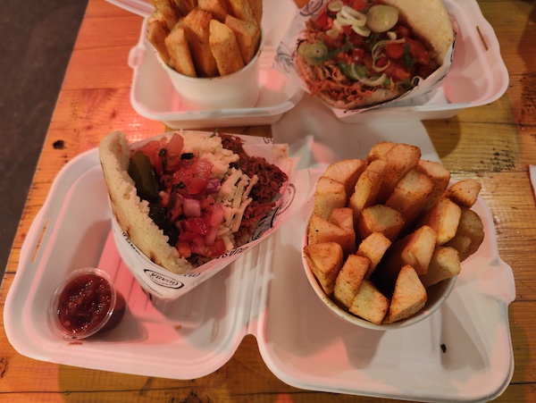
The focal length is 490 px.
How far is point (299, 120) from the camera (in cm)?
47.0
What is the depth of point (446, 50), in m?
0.429
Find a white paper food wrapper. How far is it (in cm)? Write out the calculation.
Location: (267, 226)
Opposite edges: (142, 287), (308, 171)
Size in the image = √((308 − 142)² + (287 − 171)²) = 203 px
Physical size ≈ 15.4 cm
Depth = focal length × physical size ÷ size in the image = 490 × 15.4 ÷ 203 = 37.2 cm
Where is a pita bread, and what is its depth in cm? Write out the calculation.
Location: (135, 206)
Opposite edges: (103, 138), (174, 272)
Size in the image = √((174 − 103)² + (272 − 138)²) = 152 px
Physical size ≈ 10.4 cm
Depth = focal length × physical size ÷ size in the image = 490 × 10.4 ÷ 152 = 33.5 cm
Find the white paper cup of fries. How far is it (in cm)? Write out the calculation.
Location: (389, 236)
Opposite edges: (338, 314), (438, 163)
Size in the image = √((438 − 338)² + (314 − 163)²) = 181 px
Physical size ≈ 10.9 cm
Depth = focal length × physical size ÷ size in the image = 490 × 10.9 ÷ 181 = 29.5 cm
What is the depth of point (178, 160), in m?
0.374
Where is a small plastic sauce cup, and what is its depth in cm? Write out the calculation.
Location: (86, 304)
Opposite edges: (53, 324), (114, 286)
Size in the image = √((114 − 53)² + (324 − 286)²) = 72 px
Physical size ≈ 5.5 cm
Depth = focal length × physical size ÷ size in the image = 490 × 5.5 ÷ 72 = 37.4 cm
